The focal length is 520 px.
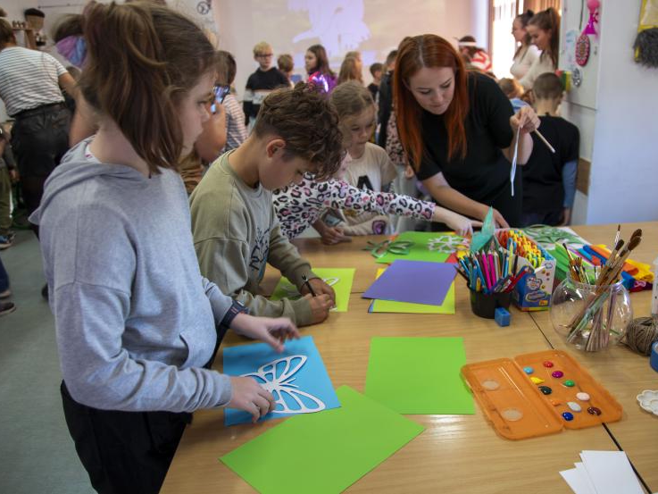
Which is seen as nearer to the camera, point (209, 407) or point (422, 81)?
point (209, 407)

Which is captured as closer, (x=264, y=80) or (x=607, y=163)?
(x=607, y=163)

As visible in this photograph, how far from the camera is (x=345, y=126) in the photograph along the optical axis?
1.89m

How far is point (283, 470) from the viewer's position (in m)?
0.77

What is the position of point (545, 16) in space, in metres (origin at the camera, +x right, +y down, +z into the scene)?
(1.27, -1.36, 3.06)

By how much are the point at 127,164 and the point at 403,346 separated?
648 millimetres

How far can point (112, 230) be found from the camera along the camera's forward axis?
0.69 m

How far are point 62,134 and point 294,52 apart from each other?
405 centimetres

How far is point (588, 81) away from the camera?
254 cm

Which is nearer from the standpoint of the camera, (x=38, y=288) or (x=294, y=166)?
(x=294, y=166)

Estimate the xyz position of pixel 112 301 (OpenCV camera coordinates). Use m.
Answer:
(-0.28, 0.07, 0.68)

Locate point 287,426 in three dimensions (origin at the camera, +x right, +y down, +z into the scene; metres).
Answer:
(-0.07, 0.30, 0.86)

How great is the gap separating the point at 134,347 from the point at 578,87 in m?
2.60

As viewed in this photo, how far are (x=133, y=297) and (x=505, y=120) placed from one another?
1.48 meters

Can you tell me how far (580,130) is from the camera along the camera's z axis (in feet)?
8.70

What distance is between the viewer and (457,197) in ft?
5.96

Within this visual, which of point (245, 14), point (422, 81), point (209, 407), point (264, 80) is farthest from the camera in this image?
point (245, 14)

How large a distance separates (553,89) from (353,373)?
87.2 inches

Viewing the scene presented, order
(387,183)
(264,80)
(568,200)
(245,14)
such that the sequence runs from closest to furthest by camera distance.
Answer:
(387,183), (568,200), (264,80), (245,14)

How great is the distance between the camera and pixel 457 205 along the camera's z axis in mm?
1816

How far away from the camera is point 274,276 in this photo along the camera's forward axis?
4.94 ft

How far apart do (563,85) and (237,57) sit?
486cm

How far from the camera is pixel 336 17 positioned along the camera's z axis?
6539 millimetres
